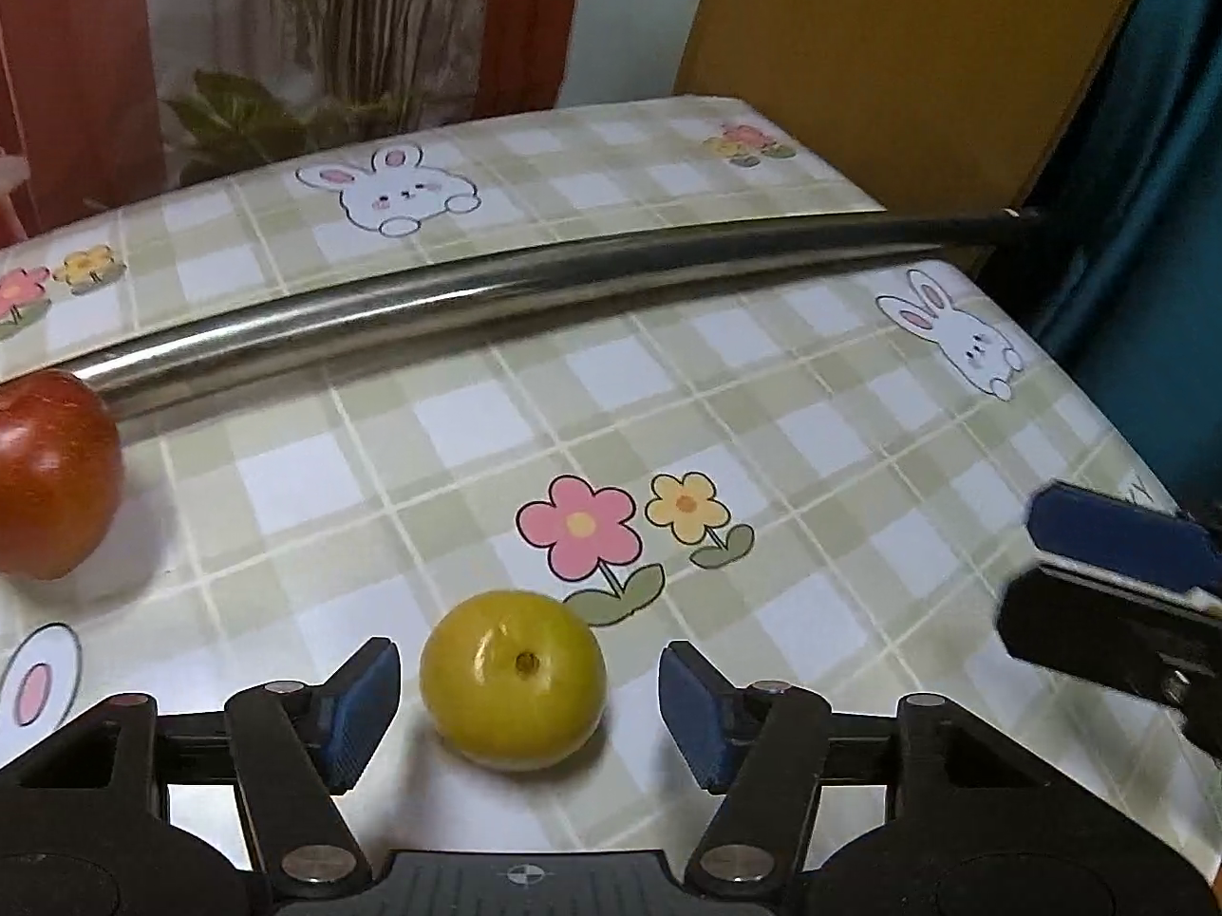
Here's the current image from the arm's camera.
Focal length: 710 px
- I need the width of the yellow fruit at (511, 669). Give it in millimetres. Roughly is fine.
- ~46 millimetres
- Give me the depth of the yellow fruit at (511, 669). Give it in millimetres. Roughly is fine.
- ~164 millimetres
